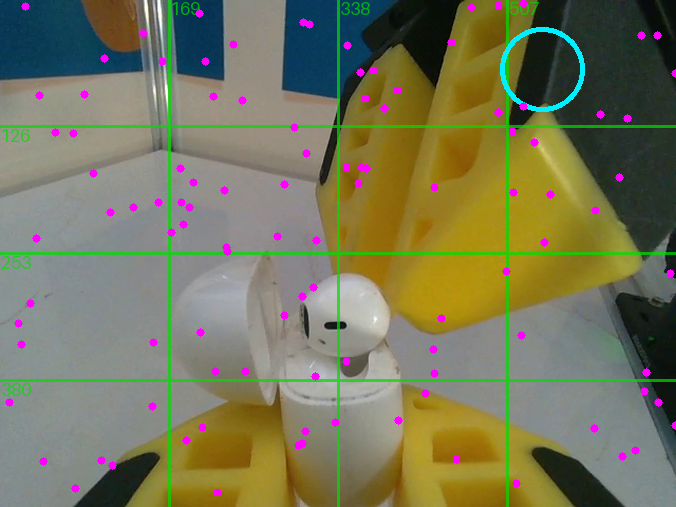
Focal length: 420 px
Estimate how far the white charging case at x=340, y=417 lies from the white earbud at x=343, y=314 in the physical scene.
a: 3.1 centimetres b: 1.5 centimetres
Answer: b: 1.5 centimetres
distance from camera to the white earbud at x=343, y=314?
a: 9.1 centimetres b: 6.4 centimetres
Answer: b: 6.4 centimetres
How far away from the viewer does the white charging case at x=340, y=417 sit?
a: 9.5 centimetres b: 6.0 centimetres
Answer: b: 6.0 centimetres
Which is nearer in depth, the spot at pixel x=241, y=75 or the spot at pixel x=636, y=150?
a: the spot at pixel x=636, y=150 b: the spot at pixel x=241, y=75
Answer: a: the spot at pixel x=636, y=150
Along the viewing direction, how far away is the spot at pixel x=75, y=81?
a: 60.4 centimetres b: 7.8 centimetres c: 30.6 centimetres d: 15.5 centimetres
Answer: a: 60.4 centimetres
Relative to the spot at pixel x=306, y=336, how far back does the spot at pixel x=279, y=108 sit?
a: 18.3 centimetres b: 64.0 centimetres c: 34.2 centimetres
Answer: b: 64.0 centimetres
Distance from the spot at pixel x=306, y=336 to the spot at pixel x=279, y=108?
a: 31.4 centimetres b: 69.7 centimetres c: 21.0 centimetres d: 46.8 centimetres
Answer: b: 69.7 centimetres
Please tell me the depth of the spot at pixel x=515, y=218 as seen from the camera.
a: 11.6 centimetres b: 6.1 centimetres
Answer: b: 6.1 centimetres
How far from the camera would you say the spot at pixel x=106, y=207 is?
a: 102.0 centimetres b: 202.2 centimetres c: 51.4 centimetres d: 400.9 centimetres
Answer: c: 51.4 centimetres
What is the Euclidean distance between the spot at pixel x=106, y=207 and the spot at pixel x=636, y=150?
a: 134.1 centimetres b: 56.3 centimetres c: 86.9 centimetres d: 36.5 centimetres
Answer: b: 56.3 centimetres
